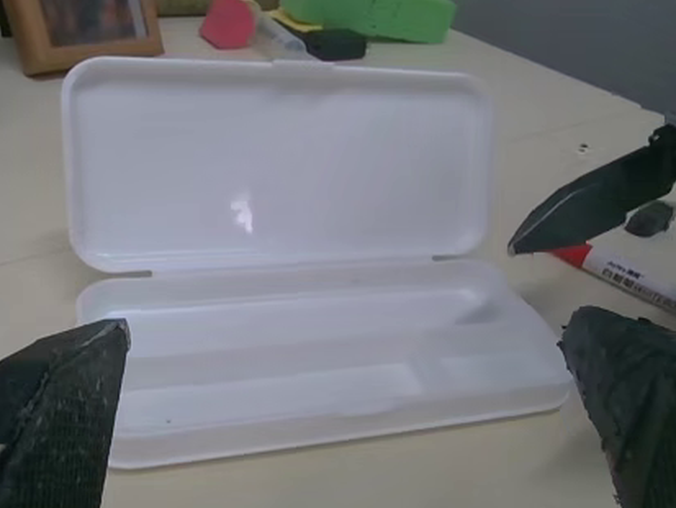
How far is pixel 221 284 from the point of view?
0.291 metres

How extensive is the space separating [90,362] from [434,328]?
0.721ft

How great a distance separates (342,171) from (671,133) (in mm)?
138

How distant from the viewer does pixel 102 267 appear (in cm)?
27.1

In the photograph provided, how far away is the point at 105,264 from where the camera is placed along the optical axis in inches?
10.70

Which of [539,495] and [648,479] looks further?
[539,495]

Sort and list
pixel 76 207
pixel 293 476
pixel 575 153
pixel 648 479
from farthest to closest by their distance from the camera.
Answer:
pixel 575 153 > pixel 76 207 > pixel 293 476 > pixel 648 479

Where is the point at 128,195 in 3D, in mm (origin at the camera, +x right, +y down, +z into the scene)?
(-91, -25, 276)

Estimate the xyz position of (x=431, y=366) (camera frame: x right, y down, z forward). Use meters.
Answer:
(0.039, 0.047, 0.268)

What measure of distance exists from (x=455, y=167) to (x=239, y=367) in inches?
5.96

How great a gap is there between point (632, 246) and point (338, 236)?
0.212m

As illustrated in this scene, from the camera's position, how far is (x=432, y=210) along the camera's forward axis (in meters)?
0.329

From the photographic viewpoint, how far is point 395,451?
0.230 m

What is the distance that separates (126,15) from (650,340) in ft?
1.829

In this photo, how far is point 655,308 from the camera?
358 mm

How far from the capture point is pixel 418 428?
0.793 feet

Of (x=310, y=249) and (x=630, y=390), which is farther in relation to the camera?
(x=310, y=249)

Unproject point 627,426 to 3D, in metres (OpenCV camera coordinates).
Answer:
(0.038, 0.023, 0.085)

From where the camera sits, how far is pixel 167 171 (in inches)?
11.08

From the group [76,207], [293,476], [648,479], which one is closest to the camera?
[648,479]

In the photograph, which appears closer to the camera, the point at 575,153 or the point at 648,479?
the point at 648,479

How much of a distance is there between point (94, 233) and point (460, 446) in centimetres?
17.4

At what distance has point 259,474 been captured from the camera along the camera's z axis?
8.36 inches
